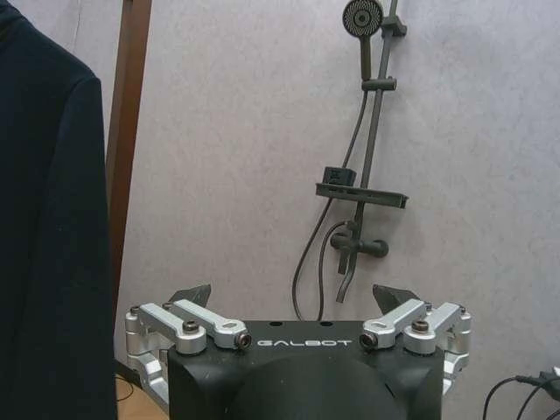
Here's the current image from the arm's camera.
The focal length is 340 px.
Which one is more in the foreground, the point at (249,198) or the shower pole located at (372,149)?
the shower pole located at (372,149)
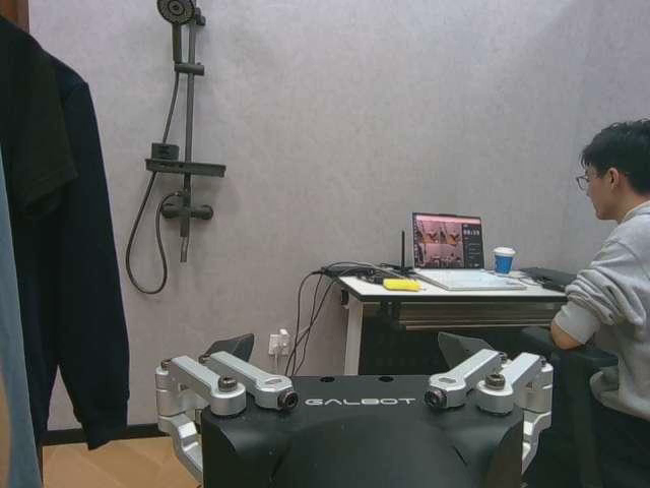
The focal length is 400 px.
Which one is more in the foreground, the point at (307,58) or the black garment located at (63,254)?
the black garment located at (63,254)
